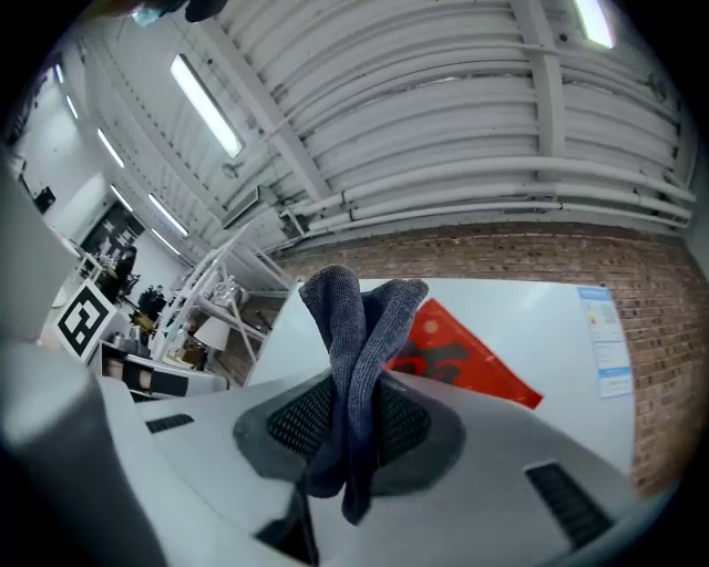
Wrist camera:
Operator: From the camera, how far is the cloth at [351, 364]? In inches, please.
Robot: 3.5 inches
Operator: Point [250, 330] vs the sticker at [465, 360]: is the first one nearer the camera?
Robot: No
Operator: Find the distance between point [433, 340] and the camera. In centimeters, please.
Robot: 15.6 centimeters
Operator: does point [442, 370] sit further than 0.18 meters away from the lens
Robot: No
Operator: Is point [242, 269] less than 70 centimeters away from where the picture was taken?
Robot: No
